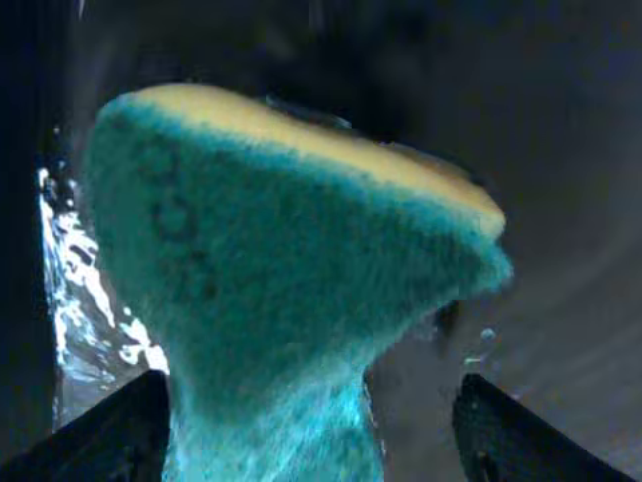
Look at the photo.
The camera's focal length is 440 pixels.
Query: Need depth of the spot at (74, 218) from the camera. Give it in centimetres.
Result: Roughly 9.6 centimetres from the viewpoint.
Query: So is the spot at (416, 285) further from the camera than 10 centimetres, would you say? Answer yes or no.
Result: No
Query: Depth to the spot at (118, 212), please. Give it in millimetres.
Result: 66 millimetres.
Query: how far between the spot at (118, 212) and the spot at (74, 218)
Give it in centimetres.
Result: Straight line: 3.9 centimetres.
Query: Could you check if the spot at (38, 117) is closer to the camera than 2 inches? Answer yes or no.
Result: No
